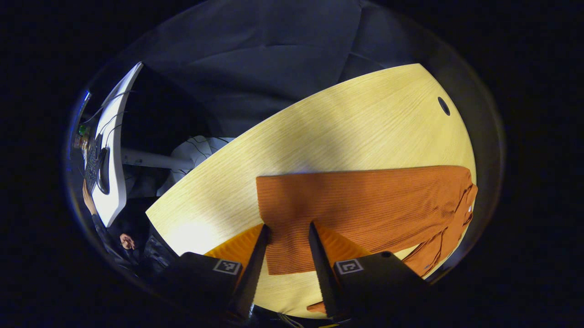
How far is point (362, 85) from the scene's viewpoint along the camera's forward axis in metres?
0.139

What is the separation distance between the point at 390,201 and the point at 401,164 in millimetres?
51

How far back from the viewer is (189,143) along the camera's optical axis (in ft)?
2.951

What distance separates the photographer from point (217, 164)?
0.131m

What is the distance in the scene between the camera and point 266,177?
0.130 m

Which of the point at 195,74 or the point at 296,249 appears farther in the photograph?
the point at 195,74

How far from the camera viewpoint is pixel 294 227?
0.127 meters

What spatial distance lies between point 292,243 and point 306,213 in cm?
3.8

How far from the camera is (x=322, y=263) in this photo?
7.2 centimetres

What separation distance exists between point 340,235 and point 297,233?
4.2cm

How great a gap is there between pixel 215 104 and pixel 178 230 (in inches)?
31.55

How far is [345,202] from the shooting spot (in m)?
0.129

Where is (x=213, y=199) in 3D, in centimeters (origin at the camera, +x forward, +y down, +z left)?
(13.0, 3.7, 7.9)

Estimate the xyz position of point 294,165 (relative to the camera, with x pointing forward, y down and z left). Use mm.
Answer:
(132, -2, -4)

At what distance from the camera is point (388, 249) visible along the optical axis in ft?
0.393

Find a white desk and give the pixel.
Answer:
[114,182]

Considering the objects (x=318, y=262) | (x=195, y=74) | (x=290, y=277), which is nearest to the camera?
(x=318, y=262)

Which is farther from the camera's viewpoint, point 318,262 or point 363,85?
point 363,85
